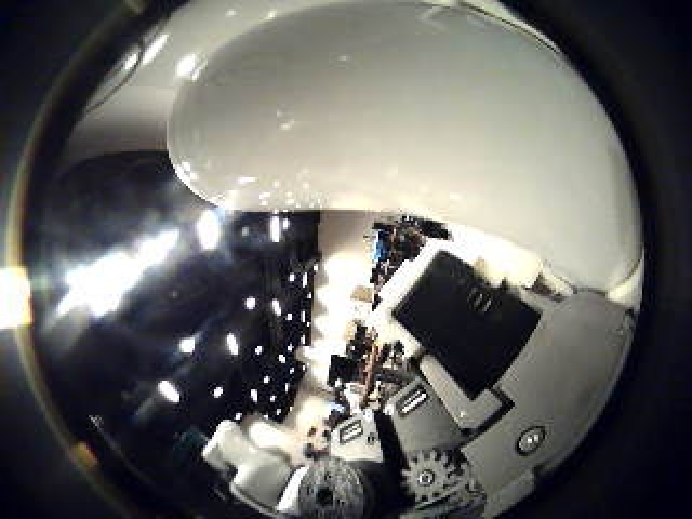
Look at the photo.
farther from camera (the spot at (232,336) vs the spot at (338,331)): The spot at (338,331).
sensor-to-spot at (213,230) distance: 2.29 m.
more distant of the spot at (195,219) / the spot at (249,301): The spot at (249,301).
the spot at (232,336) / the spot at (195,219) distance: 2.59 m.
